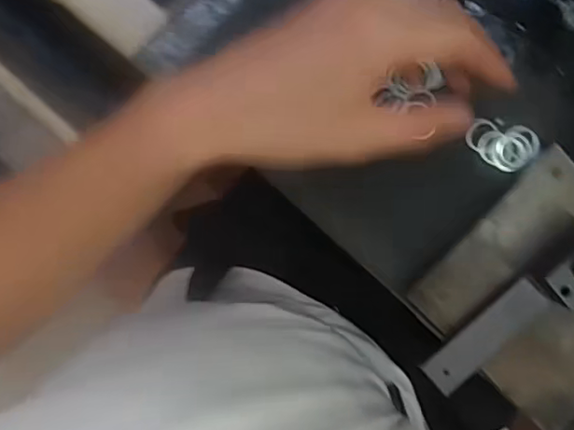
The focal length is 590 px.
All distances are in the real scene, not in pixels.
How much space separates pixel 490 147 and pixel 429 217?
69 mm

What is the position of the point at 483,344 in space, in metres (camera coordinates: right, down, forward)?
(0.137, 0.090, 0.391)

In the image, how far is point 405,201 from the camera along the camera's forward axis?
406mm

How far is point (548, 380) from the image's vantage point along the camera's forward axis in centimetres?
39.6

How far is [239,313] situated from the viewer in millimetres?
496

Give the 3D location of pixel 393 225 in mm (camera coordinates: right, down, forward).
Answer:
(78, 7, 408)

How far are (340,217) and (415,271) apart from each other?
6.6 centimetres

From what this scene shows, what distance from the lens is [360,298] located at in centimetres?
59.1

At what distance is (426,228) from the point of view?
405mm

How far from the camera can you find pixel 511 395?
40.1 cm

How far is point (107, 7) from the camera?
416mm

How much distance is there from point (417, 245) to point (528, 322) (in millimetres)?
95

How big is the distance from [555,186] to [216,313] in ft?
0.92

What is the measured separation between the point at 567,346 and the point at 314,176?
0.713 ft

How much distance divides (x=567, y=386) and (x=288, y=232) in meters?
0.29

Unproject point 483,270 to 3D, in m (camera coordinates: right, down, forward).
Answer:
(0.140, 0.039, 0.394)

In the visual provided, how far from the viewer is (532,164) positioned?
0.39 m

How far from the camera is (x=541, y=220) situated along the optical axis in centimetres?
38.9
